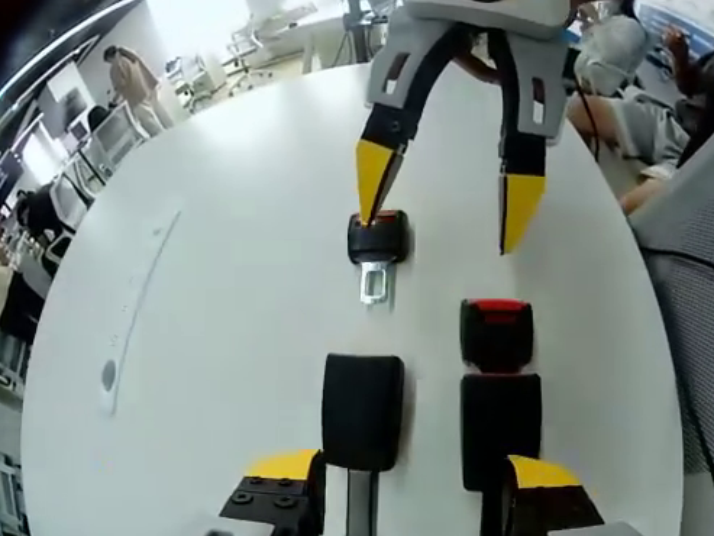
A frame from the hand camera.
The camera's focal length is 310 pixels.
Need depth of the point at (335, 403) from the camera.
Answer:
17.7 cm
What's the camera depth reading for the point at (645, 290)?
Answer:
19.0 cm
hey which is further back, the point at (417, 183) or the point at (532, 375)
Answer:
The point at (417, 183)
Depth of the point at (510, 116) from the viewer?
Answer:
13.3 cm
What's the 3D distance the point at (160, 357) to the point at (335, 403)?
Answer:
21.5 cm
